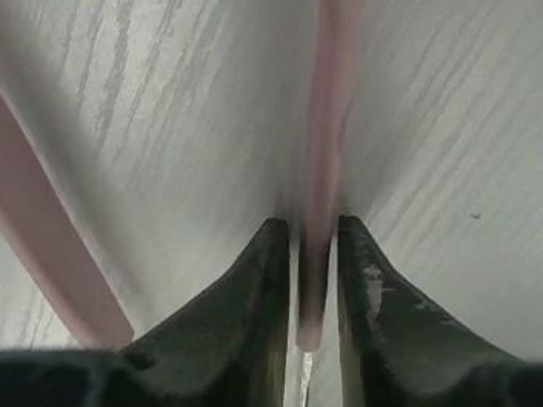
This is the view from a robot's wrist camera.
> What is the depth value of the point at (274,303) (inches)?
around 4.1 in
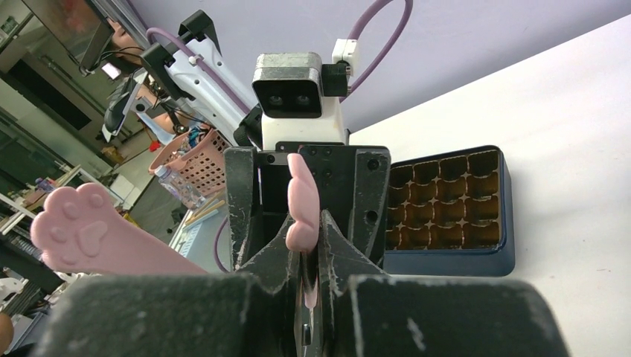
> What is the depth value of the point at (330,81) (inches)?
around 8.1 in
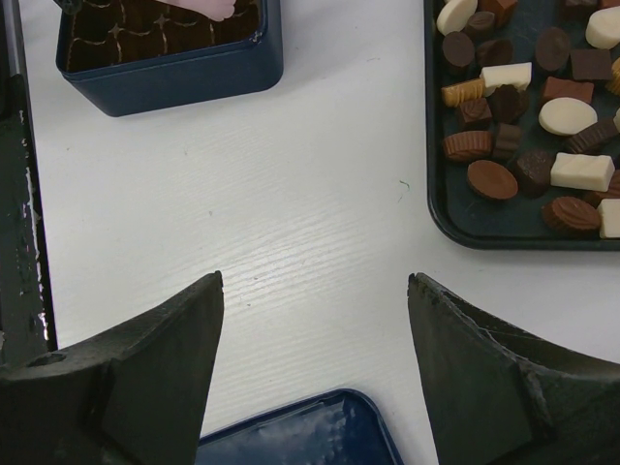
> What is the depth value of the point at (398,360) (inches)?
around 11.4 in
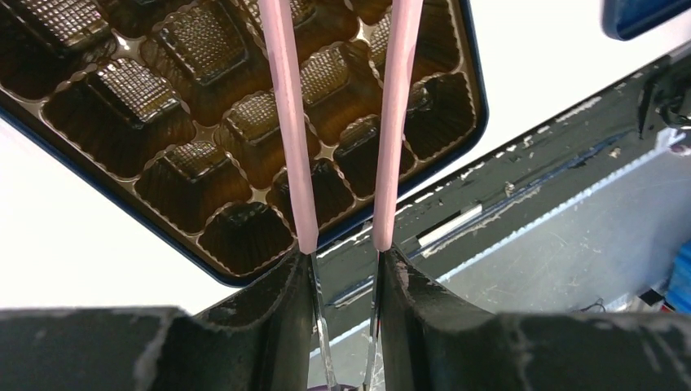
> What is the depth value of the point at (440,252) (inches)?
around 13.7 in
